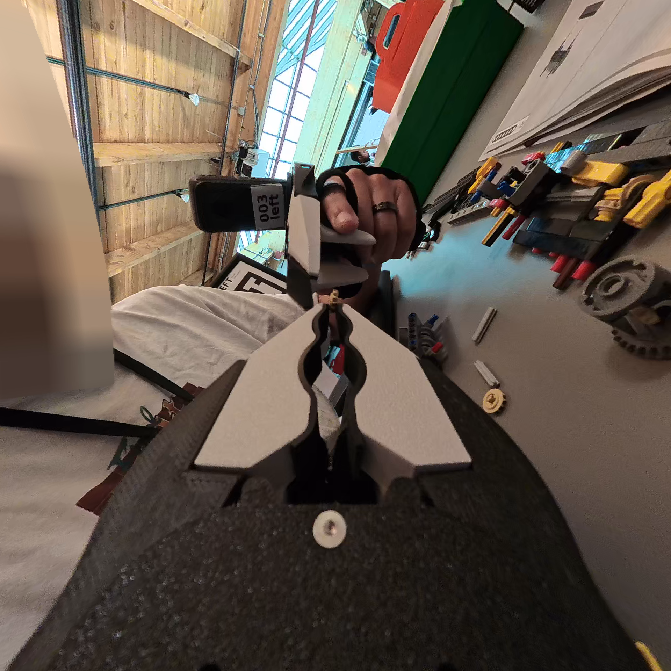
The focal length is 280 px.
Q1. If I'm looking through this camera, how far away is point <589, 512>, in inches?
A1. about 3.4 in

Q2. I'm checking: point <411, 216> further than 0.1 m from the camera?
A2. yes

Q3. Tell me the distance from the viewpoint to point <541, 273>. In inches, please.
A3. about 6.0 in

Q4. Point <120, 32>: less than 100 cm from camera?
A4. no

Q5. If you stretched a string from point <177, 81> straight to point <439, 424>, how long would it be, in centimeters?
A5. about 494.9 cm

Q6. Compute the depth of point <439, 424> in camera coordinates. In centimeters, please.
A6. about 7.3 cm

